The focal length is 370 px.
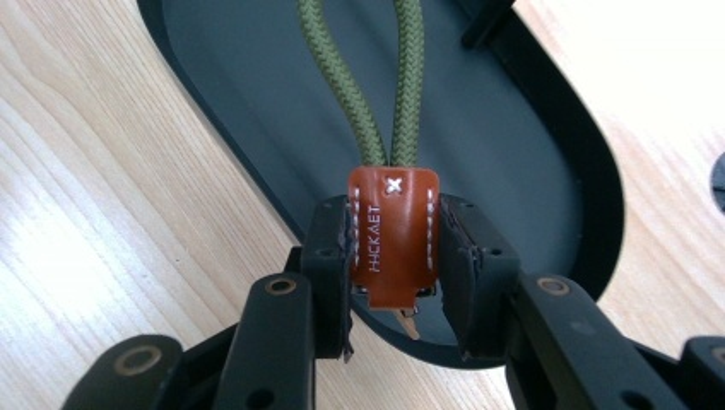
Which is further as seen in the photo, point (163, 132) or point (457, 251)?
point (163, 132)

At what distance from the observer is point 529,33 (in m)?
0.188

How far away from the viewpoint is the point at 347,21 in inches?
8.24

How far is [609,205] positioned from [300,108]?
173mm

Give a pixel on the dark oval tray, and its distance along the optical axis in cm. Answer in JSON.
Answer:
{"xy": [529, 171], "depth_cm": 21.2}

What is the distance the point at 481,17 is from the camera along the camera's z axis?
7.64 inches

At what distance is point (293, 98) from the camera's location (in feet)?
0.671

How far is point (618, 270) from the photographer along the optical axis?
0.215 metres

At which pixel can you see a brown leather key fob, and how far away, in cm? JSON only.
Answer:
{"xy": [394, 234], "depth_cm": 9.6}

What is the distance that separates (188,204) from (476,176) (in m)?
0.158

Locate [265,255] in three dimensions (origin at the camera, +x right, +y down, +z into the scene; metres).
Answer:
(-0.052, 0.027, 0.200)

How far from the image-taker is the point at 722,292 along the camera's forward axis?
22.0cm

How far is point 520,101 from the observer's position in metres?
0.214

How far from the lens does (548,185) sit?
0.697 feet

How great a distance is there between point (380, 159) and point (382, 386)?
0.150m

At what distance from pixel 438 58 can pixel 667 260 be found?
0.180m

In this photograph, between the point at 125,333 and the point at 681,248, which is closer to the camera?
the point at 125,333

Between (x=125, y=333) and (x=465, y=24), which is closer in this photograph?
(x=125, y=333)

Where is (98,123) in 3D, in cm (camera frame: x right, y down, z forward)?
(-14.0, -4.3, 19.6)
